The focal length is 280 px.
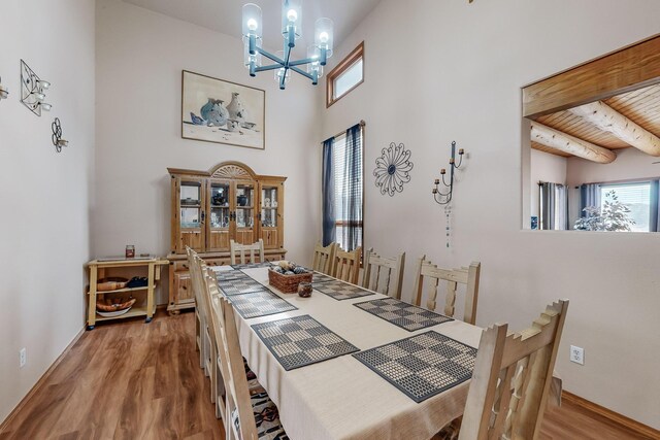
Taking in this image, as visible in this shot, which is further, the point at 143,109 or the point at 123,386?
the point at 143,109

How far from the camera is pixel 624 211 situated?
2295 mm

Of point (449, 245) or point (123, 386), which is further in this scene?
point (449, 245)

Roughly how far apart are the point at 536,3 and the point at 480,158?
43.9 inches

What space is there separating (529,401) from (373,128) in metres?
3.33

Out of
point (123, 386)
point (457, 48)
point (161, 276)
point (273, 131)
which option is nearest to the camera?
point (123, 386)

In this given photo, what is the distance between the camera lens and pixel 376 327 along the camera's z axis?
1342mm

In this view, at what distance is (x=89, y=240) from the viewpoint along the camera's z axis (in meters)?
3.24

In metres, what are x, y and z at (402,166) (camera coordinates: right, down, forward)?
(0.82, -0.60, 3.19)

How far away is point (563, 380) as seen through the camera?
1954 mm

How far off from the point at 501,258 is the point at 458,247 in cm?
38

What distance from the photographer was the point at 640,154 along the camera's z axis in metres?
3.96

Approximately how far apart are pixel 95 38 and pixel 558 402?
17.0 ft

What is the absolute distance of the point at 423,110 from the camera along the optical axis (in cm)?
294

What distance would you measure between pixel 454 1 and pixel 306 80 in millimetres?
2718

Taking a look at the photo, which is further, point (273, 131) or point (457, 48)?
point (273, 131)

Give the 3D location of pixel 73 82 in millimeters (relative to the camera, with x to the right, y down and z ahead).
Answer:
(-2470, -1322, 2732)

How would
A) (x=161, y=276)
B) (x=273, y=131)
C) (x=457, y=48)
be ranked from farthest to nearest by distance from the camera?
(x=273, y=131) → (x=161, y=276) → (x=457, y=48)

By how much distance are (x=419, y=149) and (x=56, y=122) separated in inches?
128

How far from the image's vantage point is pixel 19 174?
1.78 m

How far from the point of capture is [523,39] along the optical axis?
83.4 inches

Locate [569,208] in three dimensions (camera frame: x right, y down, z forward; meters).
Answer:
(4.09, -0.19, 4.84)

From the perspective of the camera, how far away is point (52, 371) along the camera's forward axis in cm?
219
